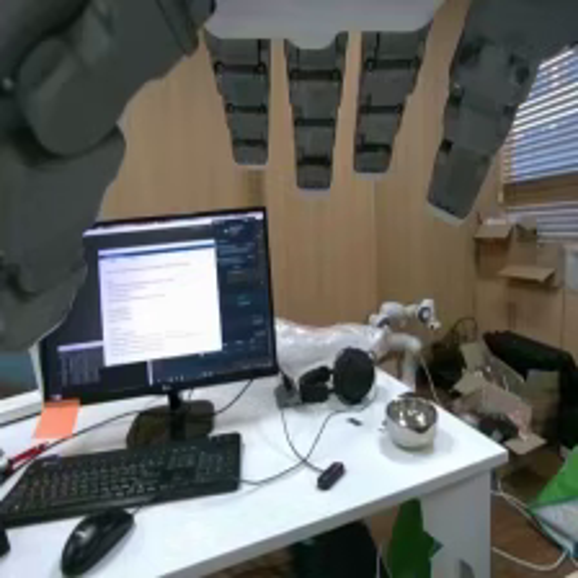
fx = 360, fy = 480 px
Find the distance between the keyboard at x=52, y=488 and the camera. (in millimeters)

Roughly 676 millimeters.

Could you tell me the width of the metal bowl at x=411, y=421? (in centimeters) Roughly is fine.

Roughly 10 centimeters.

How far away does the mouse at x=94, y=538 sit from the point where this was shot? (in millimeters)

Roughly 537 millimeters.

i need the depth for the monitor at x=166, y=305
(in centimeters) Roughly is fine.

Roughly 86 centimeters.

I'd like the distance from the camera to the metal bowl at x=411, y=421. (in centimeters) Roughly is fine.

Roughly 75 centimeters.

